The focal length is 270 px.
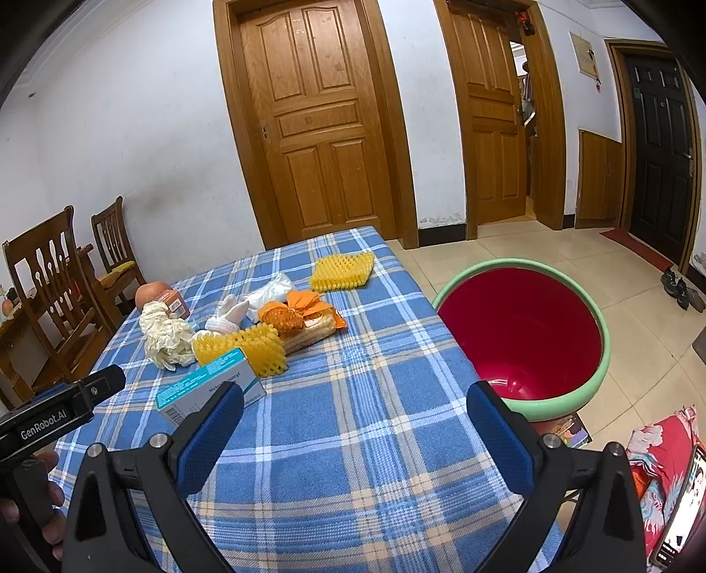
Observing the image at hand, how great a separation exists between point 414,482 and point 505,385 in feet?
1.285

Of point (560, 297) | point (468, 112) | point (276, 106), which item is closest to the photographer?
point (560, 297)

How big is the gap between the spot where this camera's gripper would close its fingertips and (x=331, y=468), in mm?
80

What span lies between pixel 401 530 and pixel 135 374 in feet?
1.181

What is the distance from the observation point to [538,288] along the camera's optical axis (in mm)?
333

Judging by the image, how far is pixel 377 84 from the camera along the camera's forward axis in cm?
126.9

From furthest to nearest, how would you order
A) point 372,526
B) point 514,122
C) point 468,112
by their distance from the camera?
point 514,122 > point 468,112 > point 372,526

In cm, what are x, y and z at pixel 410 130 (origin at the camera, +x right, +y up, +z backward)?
(32.4, 101.8, -129.8)

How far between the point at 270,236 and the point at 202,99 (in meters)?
1.023

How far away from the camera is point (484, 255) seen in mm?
1501

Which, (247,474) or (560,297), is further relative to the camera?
(560,297)

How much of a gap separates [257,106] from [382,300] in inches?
69.27

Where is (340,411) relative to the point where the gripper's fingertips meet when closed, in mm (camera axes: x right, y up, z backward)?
(-11, -44, -69)

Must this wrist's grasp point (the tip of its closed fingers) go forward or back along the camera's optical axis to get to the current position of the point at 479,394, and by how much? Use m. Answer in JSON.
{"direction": "back", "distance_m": 0.038}

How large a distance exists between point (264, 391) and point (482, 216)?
2.176m

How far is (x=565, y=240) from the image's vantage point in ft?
5.008

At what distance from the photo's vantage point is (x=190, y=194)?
1.368 m

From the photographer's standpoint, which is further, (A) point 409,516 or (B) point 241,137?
(B) point 241,137

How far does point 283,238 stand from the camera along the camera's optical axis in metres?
1.772

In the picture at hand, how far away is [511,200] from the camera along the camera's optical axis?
6.225 feet

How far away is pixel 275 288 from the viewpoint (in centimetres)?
32.6

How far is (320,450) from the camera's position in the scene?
6.78 inches

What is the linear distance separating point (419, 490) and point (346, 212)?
5.960ft

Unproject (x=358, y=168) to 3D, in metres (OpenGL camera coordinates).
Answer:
(0.028, 0.907, -1.616)

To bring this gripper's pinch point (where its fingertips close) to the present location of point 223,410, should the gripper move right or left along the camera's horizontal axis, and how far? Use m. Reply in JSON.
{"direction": "left", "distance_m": 0.050}

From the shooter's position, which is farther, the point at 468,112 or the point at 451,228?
the point at 451,228

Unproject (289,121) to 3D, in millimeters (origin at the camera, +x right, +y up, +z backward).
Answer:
(-410, 1187, -1404)
